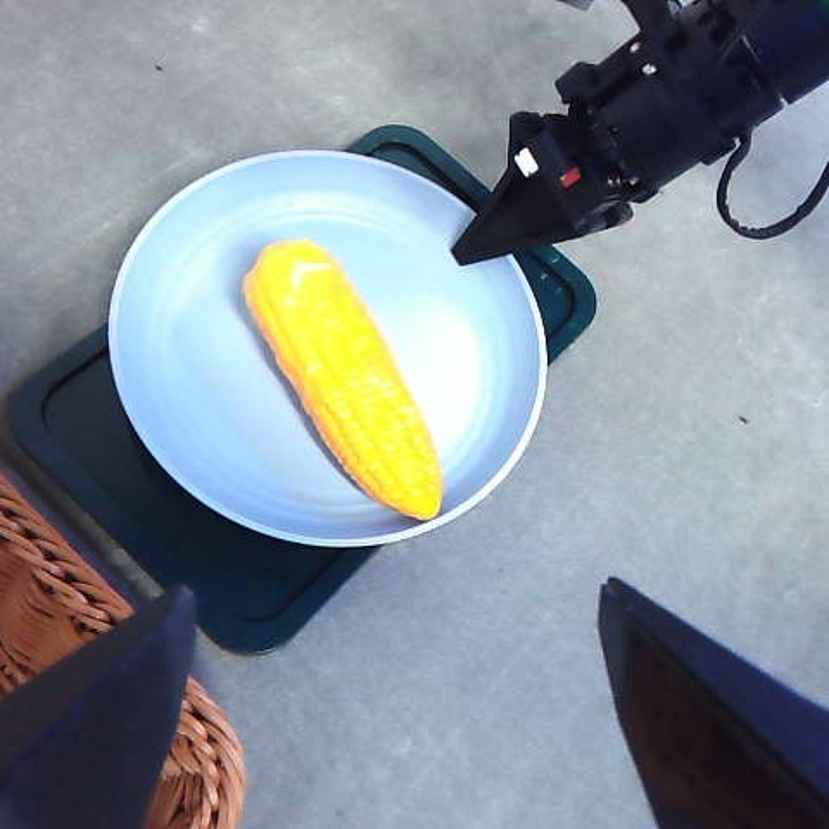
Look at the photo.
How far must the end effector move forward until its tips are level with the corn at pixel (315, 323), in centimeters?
25.3 cm
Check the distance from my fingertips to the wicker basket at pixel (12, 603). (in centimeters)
22.5 cm
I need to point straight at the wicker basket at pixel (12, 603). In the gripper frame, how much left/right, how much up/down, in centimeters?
Left: 14.4 cm and down: 9.6 cm
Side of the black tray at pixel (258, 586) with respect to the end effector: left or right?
Left
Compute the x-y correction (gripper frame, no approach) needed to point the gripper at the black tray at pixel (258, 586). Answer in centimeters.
Left: 6.3 cm and down: 11.9 cm
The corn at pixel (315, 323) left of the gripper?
Yes
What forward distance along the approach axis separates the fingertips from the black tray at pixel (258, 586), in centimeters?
18.9 cm
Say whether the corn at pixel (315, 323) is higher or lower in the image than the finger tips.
Higher
